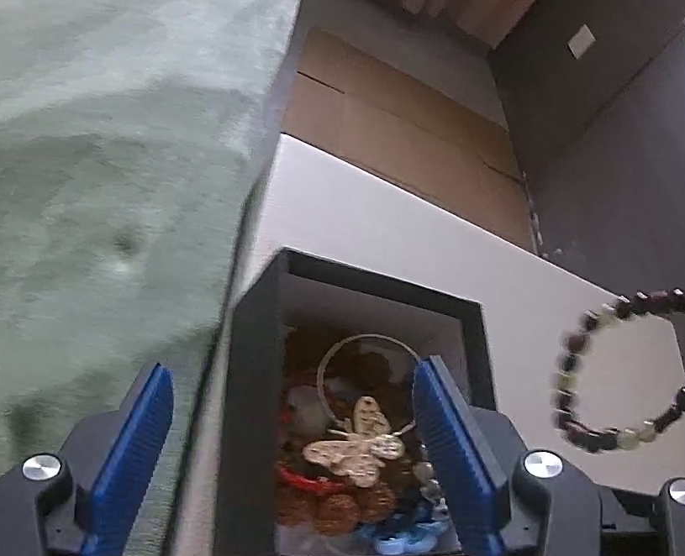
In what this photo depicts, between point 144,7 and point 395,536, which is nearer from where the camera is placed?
point 395,536

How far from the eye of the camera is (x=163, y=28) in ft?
1.055

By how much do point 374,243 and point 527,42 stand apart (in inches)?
61.02

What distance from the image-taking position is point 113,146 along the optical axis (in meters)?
0.250

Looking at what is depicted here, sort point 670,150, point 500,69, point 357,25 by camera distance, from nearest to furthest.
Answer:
point 670,150
point 357,25
point 500,69

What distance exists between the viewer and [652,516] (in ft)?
0.231

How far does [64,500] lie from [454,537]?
0.606 feet

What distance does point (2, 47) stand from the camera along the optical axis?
0.795ft

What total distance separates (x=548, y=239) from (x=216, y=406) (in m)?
1.168

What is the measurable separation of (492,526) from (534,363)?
0.286m

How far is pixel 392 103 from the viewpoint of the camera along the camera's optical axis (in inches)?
50.08

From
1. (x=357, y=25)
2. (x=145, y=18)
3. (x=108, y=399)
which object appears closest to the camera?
(x=108, y=399)

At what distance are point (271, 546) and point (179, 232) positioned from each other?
163 mm

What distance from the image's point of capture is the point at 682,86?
0.900m

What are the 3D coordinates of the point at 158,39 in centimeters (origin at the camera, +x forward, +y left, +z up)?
(31.3, 12.6, 16.4)

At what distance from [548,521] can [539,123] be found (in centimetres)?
150.0

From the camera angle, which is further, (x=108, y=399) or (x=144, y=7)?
(x=144, y=7)

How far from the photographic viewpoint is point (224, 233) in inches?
10.59

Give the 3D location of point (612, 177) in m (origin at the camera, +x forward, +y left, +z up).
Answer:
(1.066, -0.630, 0.217)

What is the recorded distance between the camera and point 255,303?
0.677ft

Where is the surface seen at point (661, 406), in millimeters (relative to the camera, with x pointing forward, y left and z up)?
(396, -292, -122)

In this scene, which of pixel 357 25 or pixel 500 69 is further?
pixel 500 69

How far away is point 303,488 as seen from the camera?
0.621 ft
